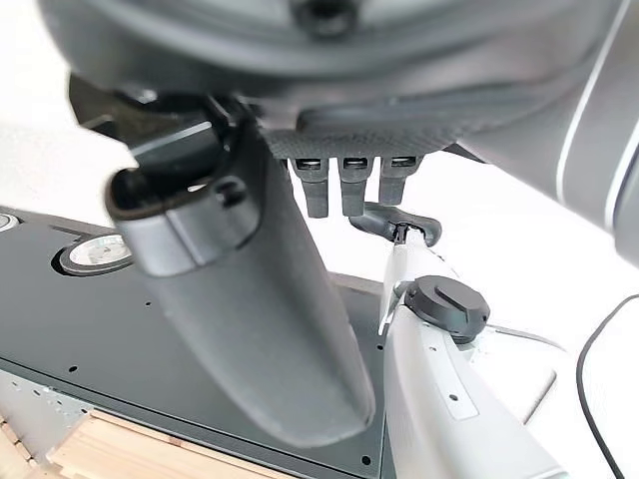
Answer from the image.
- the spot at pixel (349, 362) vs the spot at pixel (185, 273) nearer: The spot at pixel (185, 273)
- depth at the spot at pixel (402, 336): 0.32 meters
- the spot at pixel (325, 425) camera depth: 0.08 meters
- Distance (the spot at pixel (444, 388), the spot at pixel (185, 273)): 0.26 meters
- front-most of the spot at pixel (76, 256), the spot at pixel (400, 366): The spot at pixel (400, 366)
